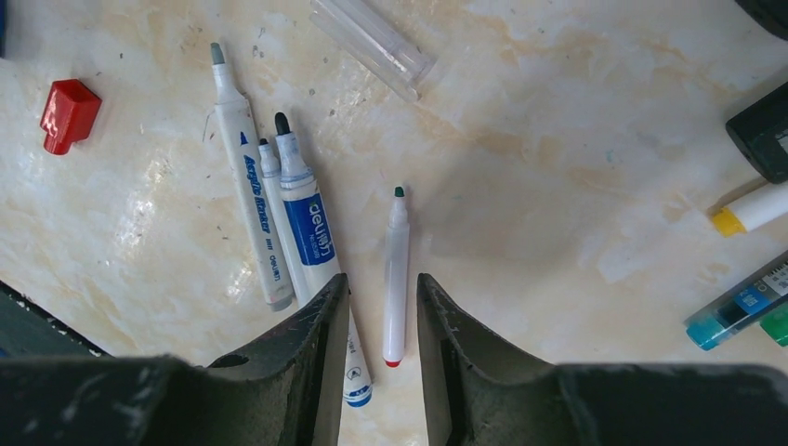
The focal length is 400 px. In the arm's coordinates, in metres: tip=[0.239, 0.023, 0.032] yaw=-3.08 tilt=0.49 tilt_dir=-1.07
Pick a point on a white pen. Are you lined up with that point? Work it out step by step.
White pen: pixel (398, 232)
Where the gripper would land: (393, 259)
Offset right in the image: about 0.002 m
Offset up in the image: about 0.013 m
Image right, in the arm's axes = (cos(yaw), sin(yaw)) = (cos(-3.08), sin(-3.08)) = (-0.998, -0.062)
Image up, in the arm's axes = (-sin(yaw), cos(yaw)) = (0.062, -0.998)
Move = offset right * image right + offset up * image up = 0.002 * (-0.998, -0.062) + 0.013 * (0.062, -0.998) = (-0.001, -0.013) m
Target = tip + move = (0.239, 0.023) + (-0.001, -0.013) = (0.238, 0.010) m
Length of the move = sqrt((-0.001)^2 + (-0.013)^2) = 0.013 m
Lined up (within 0.02 m)? 0.013 < 0.02, so yes
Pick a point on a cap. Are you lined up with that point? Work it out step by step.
Cap: pixel (726, 222)
Where the gripper would land: (393, 259)
Offset right in the image: about 0.108 m
Offset up in the image: about 0.030 m
Image right, in the arm's axes = (cos(yaw), sin(yaw)) = (cos(-3.08), sin(-3.08)) = (-0.998, -0.062)
Image up, in the arm's axes = (-sin(yaw), cos(yaw)) = (0.062, -0.998)
Move = offset right * image right + offset up * image up = 0.108 * (-0.998, -0.062) + 0.030 * (0.062, -0.998) = (-0.106, -0.037) m
Target = tip + move = (0.239, 0.023) + (-0.106, -0.037) = (0.133, -0.014) m
Length of the move = sqrt((-0.106)^2 + (-0.037)^2) = 0.112 m
Lined up (within 0.02 m)? 0.112 >= 0.02, so no
